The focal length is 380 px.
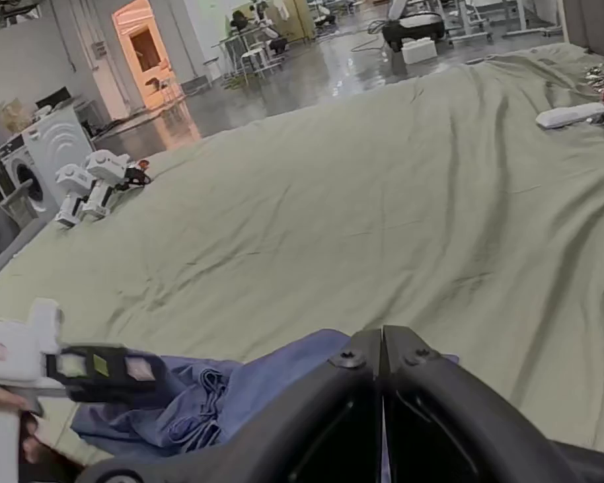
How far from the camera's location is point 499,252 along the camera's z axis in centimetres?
39.8

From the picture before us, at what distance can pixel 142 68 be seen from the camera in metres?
7.058

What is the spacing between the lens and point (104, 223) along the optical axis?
3.357 ft

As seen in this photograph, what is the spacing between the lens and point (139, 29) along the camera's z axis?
6.598m

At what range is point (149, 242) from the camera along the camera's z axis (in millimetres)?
792

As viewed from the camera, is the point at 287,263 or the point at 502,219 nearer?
the point at 502,219

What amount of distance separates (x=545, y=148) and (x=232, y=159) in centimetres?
79.7

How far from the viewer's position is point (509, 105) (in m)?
0.674

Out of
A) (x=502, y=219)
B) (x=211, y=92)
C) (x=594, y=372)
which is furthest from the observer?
(x=211, y=92)

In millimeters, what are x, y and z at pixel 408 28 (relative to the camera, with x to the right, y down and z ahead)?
(1077, -2261, 3437)

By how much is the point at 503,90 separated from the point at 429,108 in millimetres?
186

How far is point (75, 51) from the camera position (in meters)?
6.283

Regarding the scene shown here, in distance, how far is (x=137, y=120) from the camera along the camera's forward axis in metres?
6.538

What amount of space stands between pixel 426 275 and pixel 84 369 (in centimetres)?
37.8

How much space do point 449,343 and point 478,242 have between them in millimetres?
151

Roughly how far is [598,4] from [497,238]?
2.564ft

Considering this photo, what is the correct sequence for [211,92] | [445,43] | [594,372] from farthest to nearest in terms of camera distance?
1. [211,92]
2. [445,43]
3. [594,372]

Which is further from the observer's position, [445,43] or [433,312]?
[445,43]

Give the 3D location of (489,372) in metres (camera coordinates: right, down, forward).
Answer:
(0.159, 0.124, 0.298)

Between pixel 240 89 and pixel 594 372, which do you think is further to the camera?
pixel 240 89

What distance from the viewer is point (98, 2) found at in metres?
6.293

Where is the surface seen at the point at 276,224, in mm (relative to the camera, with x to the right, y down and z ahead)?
(-44, -27, 649)

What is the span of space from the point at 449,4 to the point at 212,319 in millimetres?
5155
